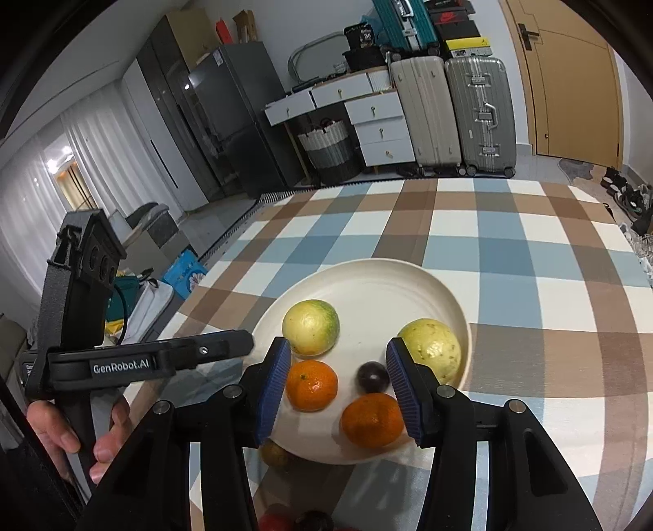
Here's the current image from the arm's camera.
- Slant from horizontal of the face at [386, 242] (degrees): 0
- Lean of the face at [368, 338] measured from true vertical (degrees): 88
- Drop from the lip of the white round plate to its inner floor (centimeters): 2.2
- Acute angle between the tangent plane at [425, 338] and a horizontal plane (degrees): 6
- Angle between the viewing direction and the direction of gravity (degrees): 55
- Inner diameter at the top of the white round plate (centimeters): 18.5
